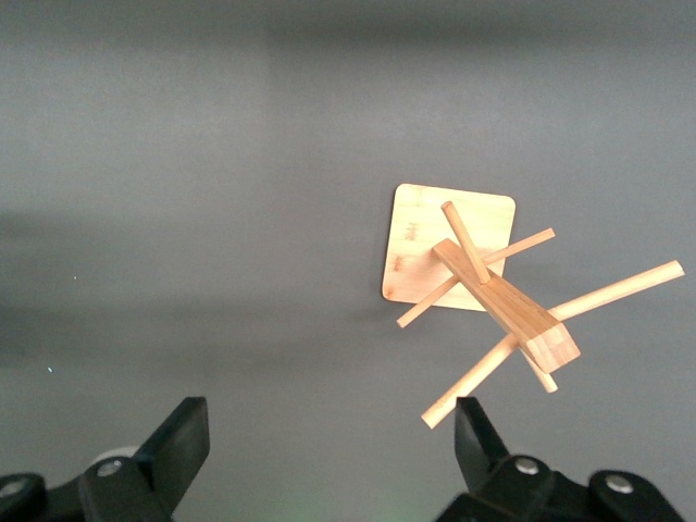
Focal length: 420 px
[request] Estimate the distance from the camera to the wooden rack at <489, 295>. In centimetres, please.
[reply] 33.8 cm
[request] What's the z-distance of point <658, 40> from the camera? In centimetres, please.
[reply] 53.4 cm
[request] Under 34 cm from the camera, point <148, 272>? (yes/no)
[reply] no
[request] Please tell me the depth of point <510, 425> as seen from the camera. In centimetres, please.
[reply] 63.4 cm
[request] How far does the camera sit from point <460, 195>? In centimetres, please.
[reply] 56.6 cm
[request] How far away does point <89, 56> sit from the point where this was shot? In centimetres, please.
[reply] 54.6 cm
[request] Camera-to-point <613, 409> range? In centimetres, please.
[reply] 62.7 cm
